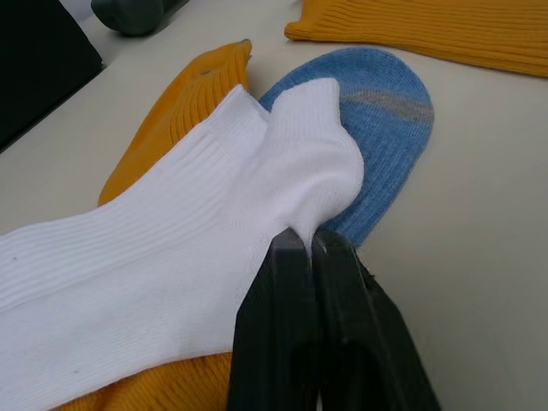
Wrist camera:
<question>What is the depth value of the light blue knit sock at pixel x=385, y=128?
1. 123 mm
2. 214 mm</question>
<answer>1</answer>
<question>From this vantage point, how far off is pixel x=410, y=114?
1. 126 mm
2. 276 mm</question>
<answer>1</answer>
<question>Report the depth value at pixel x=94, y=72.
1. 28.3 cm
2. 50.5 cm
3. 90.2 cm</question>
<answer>1</answer>
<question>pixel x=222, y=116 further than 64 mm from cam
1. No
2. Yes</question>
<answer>2</answer>
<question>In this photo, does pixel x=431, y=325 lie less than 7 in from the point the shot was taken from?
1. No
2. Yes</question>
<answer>2</answer>
